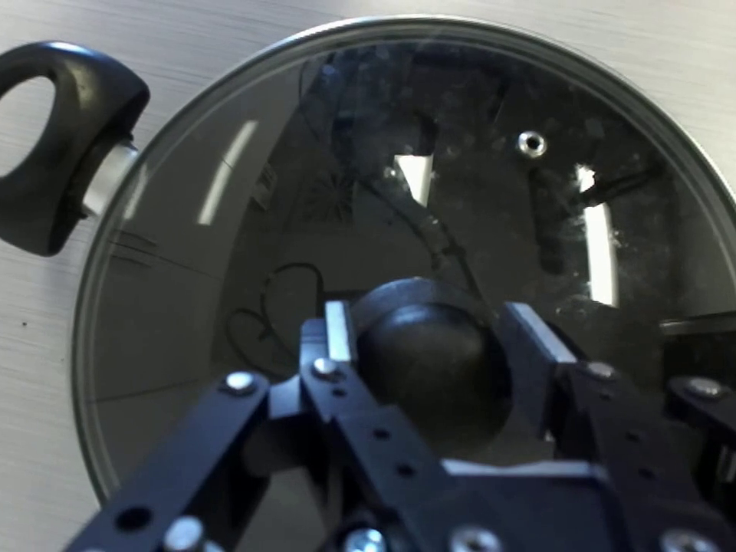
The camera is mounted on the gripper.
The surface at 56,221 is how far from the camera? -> About 8.9 inches.
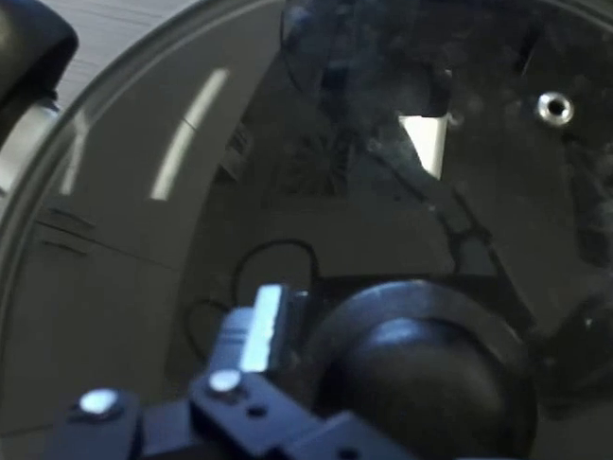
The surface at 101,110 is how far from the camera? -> About 8.3 inches.
